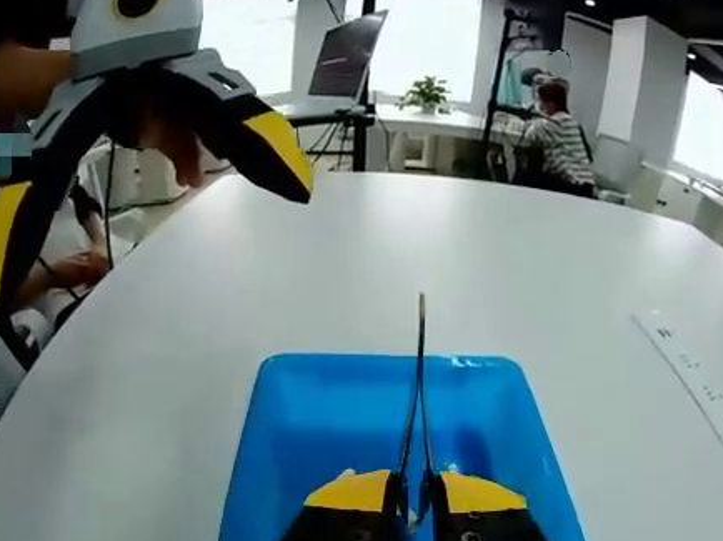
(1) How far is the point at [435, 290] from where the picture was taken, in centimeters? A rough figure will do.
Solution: Approx. 31cm.
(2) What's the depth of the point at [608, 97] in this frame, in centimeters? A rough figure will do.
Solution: Approx. 301cm.
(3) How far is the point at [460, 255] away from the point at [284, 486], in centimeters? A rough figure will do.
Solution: Approx. 29cm.
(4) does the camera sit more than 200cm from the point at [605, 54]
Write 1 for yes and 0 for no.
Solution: 1
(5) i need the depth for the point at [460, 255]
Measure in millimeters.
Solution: Approx. 370mm.
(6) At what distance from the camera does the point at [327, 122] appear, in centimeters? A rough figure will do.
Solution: Approx. 74cm.
